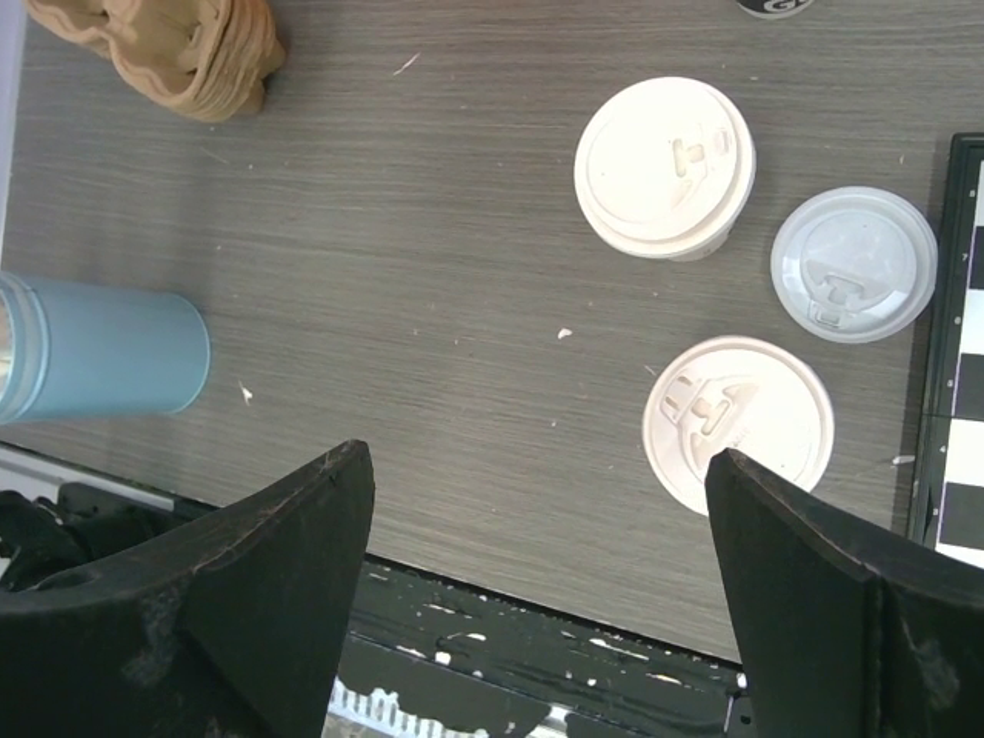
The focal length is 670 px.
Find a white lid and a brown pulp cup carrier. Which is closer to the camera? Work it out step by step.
White lid: at (738, 395), depth ≈ 31.3 cm
Brown pulp cup carrier: at (168, 57), depth ≈ 51.8 cm
Compare the depths: 31.3 < 51.8
Answer: white lid
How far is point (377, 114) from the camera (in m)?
0.511
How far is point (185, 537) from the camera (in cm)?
9.1
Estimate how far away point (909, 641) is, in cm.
6.6
